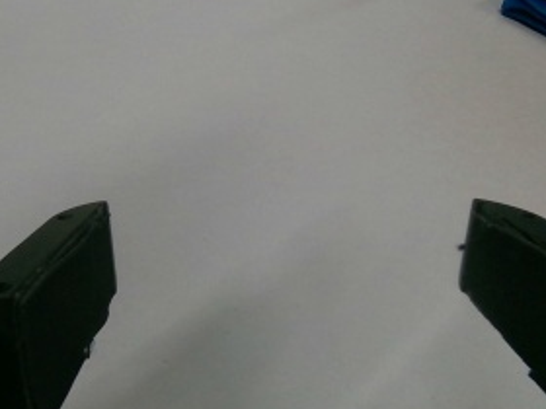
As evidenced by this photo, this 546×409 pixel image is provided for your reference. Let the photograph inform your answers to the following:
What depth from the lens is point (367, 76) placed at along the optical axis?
231mm

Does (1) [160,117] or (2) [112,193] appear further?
(1) [160,117]

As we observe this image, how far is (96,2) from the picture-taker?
251mm

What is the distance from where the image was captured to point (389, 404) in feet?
0.44

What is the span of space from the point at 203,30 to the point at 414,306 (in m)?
0.19

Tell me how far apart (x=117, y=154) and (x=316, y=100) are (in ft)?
0.33

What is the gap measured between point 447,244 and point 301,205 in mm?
59

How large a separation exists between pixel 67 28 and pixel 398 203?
0.20 m

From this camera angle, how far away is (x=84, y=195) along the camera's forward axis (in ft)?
0.55

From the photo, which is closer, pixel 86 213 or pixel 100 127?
pixel 86 213

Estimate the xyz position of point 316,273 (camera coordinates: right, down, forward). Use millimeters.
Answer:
(16, 25, 158)

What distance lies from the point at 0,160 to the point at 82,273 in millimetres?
129

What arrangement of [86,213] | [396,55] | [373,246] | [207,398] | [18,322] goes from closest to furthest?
[18,322], [86,213], [207,398], [373,246], [396,55]

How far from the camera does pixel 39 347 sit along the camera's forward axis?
0.211 ft

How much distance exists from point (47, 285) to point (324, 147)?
149mm

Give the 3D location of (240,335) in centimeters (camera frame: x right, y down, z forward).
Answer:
(-1.1, 4.4, 14.1)

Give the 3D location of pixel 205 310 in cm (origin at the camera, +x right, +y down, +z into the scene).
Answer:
(-2.3, 3.7, 14.5)

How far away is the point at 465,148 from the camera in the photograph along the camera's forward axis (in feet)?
0.67

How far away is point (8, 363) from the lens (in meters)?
0.06

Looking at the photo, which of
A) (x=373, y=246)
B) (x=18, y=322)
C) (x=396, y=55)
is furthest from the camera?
(x=396, y=55)

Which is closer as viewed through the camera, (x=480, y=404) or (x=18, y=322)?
(x=18, y=322)

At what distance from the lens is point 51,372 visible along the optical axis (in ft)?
0.22

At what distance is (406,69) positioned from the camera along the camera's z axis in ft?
0.78
